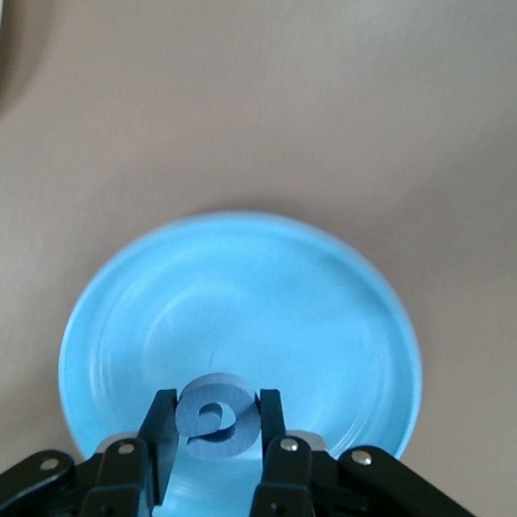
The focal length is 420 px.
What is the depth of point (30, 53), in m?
0.215
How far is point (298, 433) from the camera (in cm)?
14.5
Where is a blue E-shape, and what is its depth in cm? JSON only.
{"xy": [197, 409], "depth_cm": 14.7}
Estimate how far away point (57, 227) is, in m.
0.237
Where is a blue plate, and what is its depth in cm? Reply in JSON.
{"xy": [257, 296], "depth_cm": 23.6}
